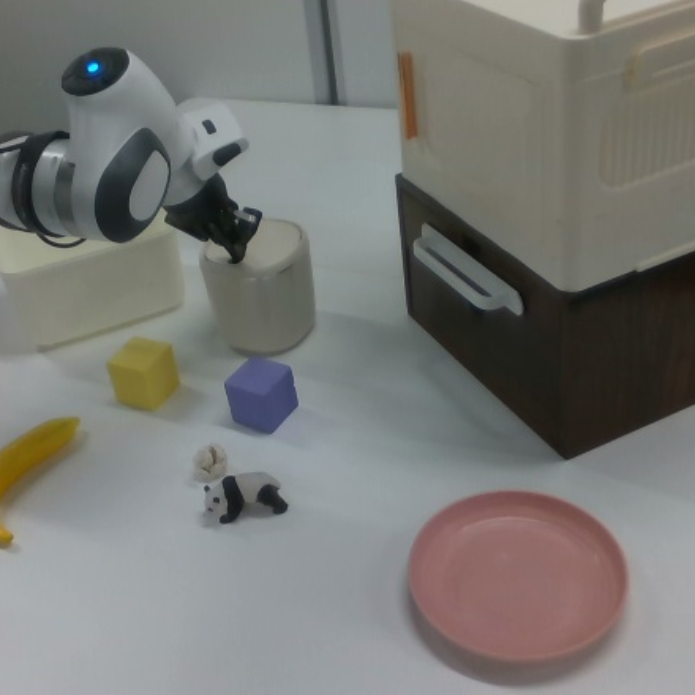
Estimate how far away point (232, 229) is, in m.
1.164
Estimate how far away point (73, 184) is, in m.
0.895
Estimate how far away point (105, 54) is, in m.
0.913
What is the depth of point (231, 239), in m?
1.153
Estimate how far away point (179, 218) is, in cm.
107.3
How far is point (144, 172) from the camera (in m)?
0.910
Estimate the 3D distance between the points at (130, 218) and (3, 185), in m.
0.129
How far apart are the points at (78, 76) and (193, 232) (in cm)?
29.9
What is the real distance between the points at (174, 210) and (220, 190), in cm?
5.7
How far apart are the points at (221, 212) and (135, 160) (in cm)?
20.1
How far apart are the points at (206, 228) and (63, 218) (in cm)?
25.0
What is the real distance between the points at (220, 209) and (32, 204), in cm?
23.0
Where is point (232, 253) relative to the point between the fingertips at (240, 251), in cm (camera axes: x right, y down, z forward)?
-0.9, 0.3, -1.6
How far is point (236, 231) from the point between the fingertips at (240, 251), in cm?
5.4
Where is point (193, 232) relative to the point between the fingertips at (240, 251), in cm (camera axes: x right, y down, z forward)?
-5.5, -2.0, -4.4
